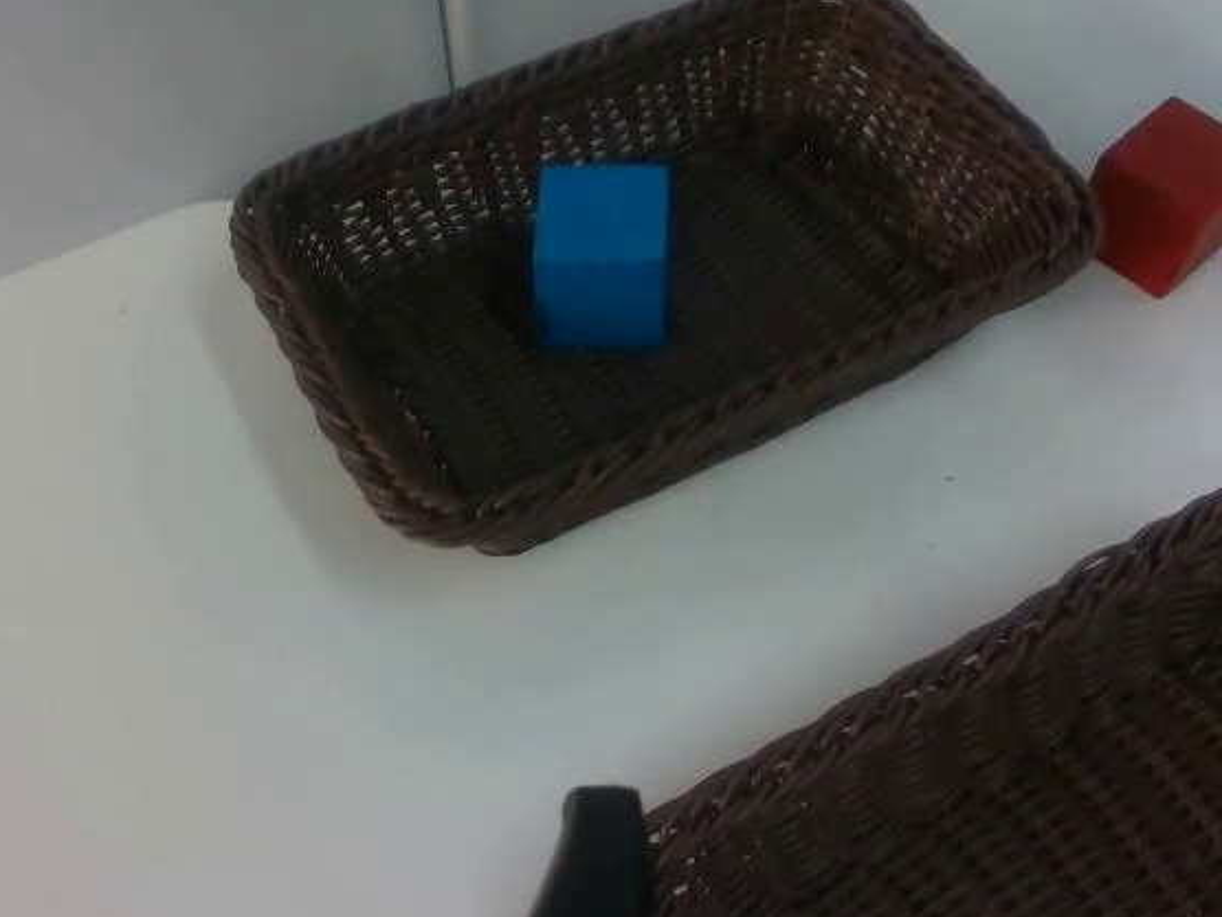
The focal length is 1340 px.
In the photo, does the red cube located at (1157, 183) lie right or left of the blue cube located at (603, 212)?
=> right
With the gripper fingers opening to 9 cm, is the blue cube located at (603, 212) narrow enough to fit between them? Answer yes or no.
=> Yes
